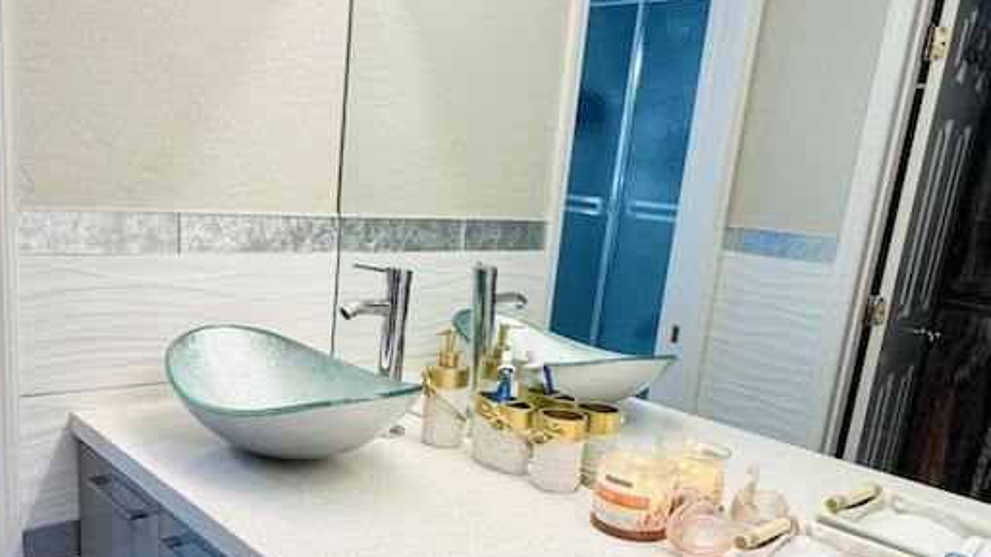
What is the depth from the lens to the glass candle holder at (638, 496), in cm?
120.7
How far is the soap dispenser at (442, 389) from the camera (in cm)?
154.2
